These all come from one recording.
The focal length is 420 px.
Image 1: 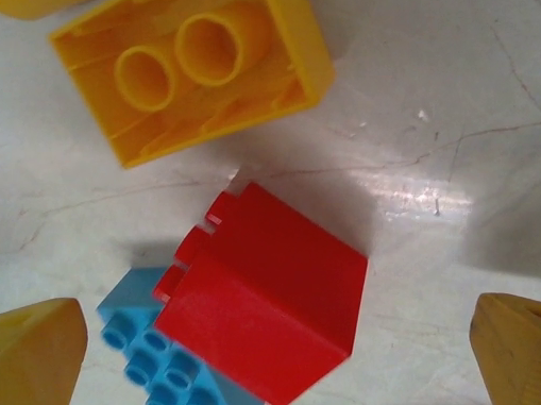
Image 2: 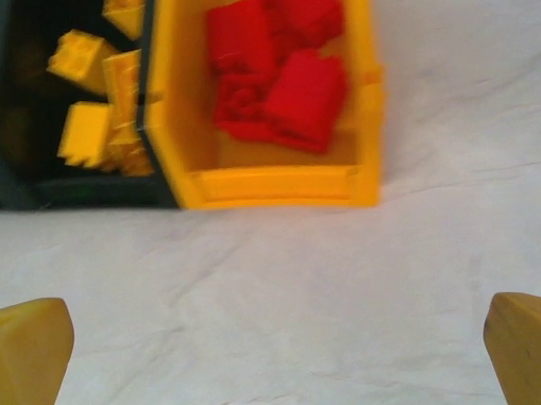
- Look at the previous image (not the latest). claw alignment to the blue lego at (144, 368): 4.1 centimetres to the left, 4.2 centimetres down.
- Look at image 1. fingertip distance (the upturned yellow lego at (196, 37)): 6.2 centimetres.
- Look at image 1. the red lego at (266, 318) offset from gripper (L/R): 0.2 centimetres to the left.
